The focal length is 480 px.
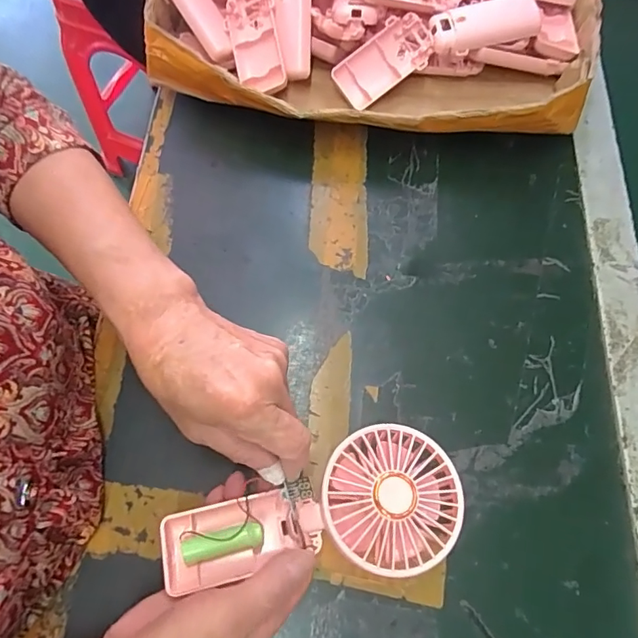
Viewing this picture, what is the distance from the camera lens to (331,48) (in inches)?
17.88

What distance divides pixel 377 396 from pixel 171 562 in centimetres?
17.5

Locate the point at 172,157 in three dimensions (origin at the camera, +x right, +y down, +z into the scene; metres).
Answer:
(-0.133, -0.148, 0.442)

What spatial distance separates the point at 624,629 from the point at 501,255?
27.5 centimetres

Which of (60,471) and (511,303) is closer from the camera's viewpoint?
(60,471)

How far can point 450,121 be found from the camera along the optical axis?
1.329ft

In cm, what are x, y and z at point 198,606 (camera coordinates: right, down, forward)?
(-6.0, 14.4, 24.3)

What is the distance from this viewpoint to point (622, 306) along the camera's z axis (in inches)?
15.36

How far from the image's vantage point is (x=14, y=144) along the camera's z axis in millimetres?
293

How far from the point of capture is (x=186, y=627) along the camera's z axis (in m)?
0.236

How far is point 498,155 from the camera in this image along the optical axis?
449 mm

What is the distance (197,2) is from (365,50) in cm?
16.0

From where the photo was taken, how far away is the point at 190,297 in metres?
0.284

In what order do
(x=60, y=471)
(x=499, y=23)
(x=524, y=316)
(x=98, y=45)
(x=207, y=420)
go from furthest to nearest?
(x=98, y=45)
(x=499, y=23)
(x=524, y=316)
(x=60, y=471)
(x=207, y=420)

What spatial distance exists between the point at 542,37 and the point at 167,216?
38.0cm

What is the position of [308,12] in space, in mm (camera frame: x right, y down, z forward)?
(-10, -271, 428)

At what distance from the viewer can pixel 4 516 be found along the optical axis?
0.234m

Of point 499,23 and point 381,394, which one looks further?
point 499,23

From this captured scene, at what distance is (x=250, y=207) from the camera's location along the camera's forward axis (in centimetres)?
42.9

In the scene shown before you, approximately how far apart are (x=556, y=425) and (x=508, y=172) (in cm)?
22.7

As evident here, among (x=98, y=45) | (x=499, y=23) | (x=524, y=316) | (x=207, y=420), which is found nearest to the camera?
(x=207, y=420)

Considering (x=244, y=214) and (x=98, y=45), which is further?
(x=98, y=45)

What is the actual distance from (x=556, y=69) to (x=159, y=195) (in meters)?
0.388
